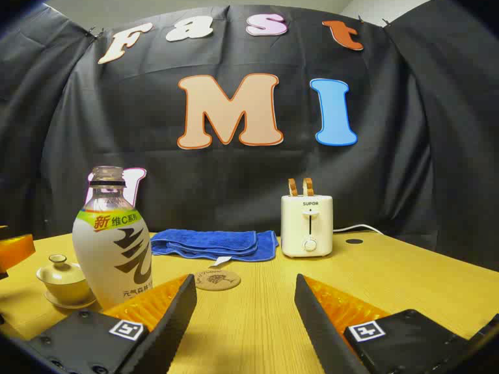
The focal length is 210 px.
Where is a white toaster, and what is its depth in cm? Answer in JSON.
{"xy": [307, 225], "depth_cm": 41.7}
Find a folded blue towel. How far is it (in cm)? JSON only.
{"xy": [213, 242], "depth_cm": 52.5}
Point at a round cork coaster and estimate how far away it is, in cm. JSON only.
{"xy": [217, 279], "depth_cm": 33.3}
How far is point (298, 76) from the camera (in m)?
0.610
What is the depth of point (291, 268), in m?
0.378
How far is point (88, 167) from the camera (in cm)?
64.4
